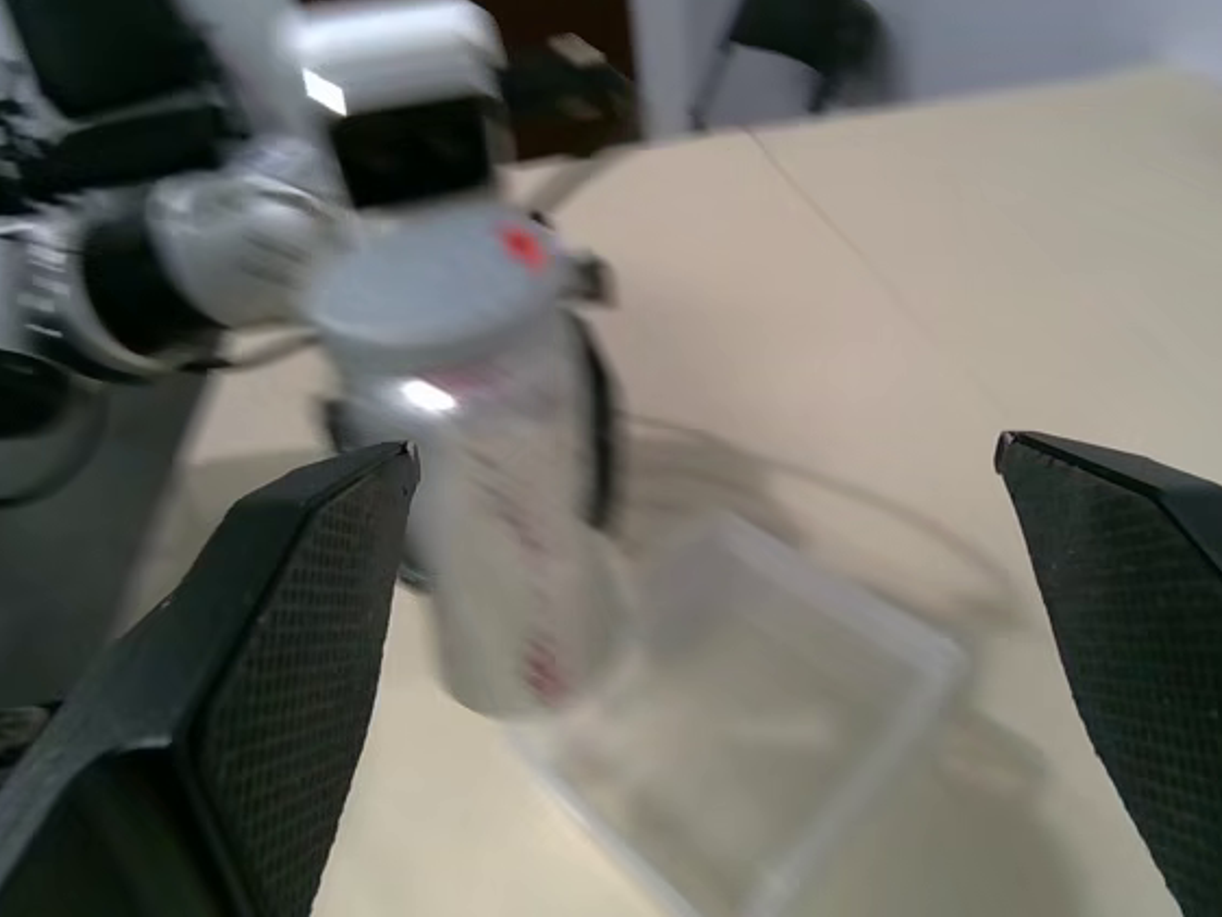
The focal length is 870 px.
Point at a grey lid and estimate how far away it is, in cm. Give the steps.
Location: (438, 290)
Edges: (319, 332), (561, 251)
Apparent size = √((561 - 319)² + (332 - 251)²) = 255 px
Real size ≈ 4.7 cm
Depth = focal length · real size / apparent size = 870 · 4.7 / 255 = 16.0 cm
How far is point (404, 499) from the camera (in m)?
0.10
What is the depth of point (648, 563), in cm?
34.8
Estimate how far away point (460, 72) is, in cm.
19.5
